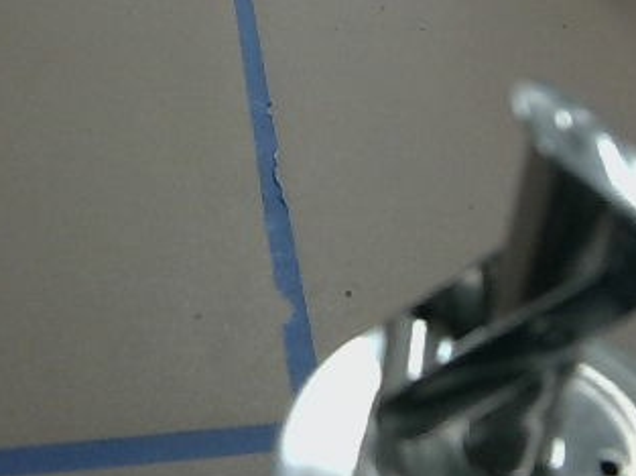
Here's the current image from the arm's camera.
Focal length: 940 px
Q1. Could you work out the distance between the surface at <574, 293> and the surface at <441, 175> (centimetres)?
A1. 32.6 centimetres.

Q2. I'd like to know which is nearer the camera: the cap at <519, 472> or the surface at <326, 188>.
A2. The cap at <519, 472>.

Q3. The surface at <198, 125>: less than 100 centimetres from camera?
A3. Yep.

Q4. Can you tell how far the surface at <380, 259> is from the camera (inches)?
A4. 14.3 inches.

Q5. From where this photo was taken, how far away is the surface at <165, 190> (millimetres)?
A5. 382 millimetres.

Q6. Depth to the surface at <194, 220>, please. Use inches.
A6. 14.6 inches.

